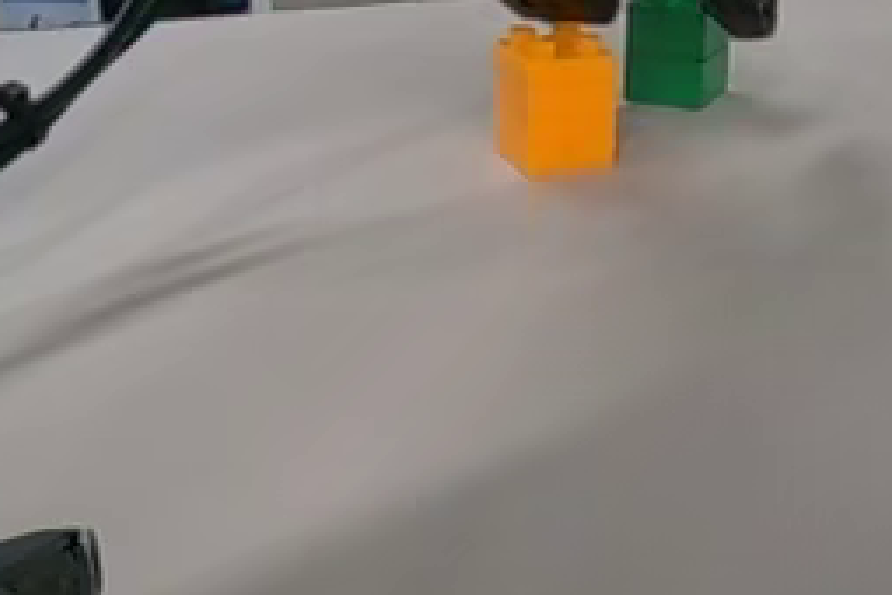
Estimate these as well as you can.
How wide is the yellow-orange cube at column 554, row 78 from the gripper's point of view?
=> 3.9cm.
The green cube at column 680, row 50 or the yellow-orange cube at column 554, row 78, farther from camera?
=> The green cube.
